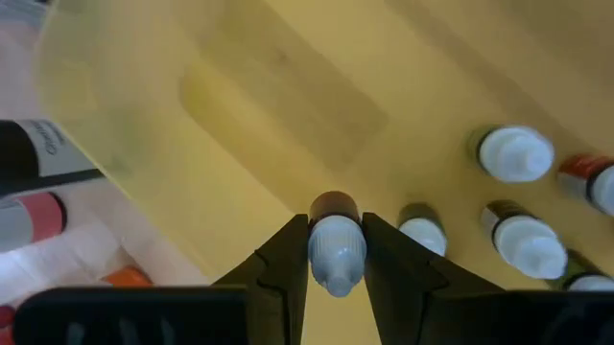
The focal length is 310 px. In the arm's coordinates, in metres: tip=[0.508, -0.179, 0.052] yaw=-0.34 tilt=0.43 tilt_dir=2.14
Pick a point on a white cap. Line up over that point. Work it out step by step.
White cap: at (338, 244)
Where the gripper would land: (338, 229)
Gap right in the image: about 0.007 m
Gap up in the image: about 0.002 m
Image right, in the arm's axes = (cos(yaw), sin(yaw)) = (cos(-0.34), sin(-0.34)) = (0.943, -0.333)
Image up, in the arm's axes = (-sin(yaw), cos(yaw)) = (0.333, 0.943)
Move = gap right * image right + gap up * image up = 0.007 * (0.943, -0.333) + 0.002 * (0.333, 0.943) = (0.007, 0.000) m
Target = tip + move = (0.508, -0.179) + (0.007, 0.000) = (0.515, -0.179) m
Distance to move = sqrt(0.007^2 + 0.000^2) = 0.007 m
Lined up already (within 0.02 m)? 0.007 < 0.02, so yes
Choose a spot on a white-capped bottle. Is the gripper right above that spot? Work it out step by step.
White-capped bottle: at (530, 247)
Where the gripper would land: (338, 229)
Gap right in the image: about 0.060 m
Gap up in the image: about -0.003 m
Image right, in the arm's axes = (cos(yaw), sin(yaw)) = (cos(-0.34), sin(-0.34)) = (0.943, -0.333)
Image up, in the arm's axes = (-sin(yaw), cos(yaw)) = (0.333, 0.943)
Move = gap right * image right + gap up * image up = 0.060 * (0.943, -0.333) + (-0.003) * (0.333, 0.943) = (0.056, -0.023) m
Target = tip + move = (0.508, -0.179) + (0.056, -0.023) = (0.564, -0.202) m
Distance to move = sqrt(0.056^2 + (-0.023)^2) = 0.061 m
Lined up (within 0.02 m)? 0.061 >= 0.02, so no
